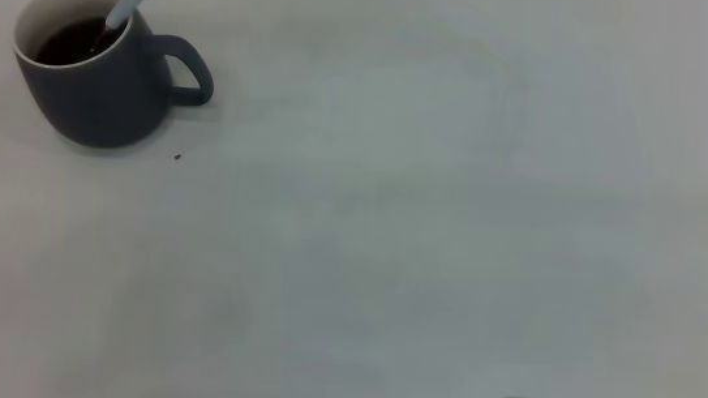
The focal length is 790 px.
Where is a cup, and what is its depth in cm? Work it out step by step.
Location: (99, 93)
Endpoints: (34, 98), (152, 32)
Apparent size = sqrt((152 - 34)^2 + (98 - 32)^2) = 135 px
True size ≈ 9.2 cm
Depth = focal length * true size / apparent size = 790 * 9.2 / 135 = 53.8 cm
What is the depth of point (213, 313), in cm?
52.3
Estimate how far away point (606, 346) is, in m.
0.507
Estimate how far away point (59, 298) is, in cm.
53.0
